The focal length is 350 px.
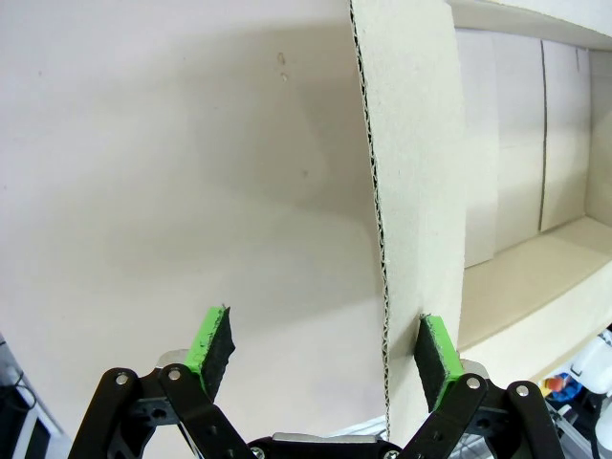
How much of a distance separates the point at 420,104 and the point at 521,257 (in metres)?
0.28

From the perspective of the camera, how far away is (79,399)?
0.964 ft

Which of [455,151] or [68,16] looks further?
[68,16]

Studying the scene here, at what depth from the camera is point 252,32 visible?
0.23 meters

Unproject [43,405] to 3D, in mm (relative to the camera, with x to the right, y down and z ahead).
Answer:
(-307, 201, 285)

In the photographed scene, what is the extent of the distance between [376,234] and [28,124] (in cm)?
31.7

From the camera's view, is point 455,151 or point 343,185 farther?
point 343,185

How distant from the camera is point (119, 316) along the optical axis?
10.84 inches

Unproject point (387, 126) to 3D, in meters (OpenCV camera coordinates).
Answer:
(0.029, -0.038, 0.115)

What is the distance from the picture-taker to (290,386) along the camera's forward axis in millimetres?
355

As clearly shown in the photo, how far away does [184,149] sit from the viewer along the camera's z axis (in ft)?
0.80

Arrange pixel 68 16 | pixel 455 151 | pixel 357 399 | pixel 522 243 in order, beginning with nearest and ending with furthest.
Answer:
pixel 455 151 → pixel 68 16 → pixel 522 243 → pixel 357 399

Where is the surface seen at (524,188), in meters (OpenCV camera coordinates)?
(0.236, -0.049, 0.321)

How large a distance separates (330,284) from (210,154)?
0.520ft

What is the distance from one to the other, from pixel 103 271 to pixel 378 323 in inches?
10.75

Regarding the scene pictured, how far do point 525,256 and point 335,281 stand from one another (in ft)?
0.67

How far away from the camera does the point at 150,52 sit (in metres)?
0.21

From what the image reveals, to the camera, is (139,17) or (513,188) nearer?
(139,17)

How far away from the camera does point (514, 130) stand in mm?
297

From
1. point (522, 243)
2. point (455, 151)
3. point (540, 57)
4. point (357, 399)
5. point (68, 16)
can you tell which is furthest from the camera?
point (357, 399)

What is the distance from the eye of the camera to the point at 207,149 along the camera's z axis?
249 millimetres

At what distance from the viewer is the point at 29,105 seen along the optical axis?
19.4cm

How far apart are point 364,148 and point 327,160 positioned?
0.112ft
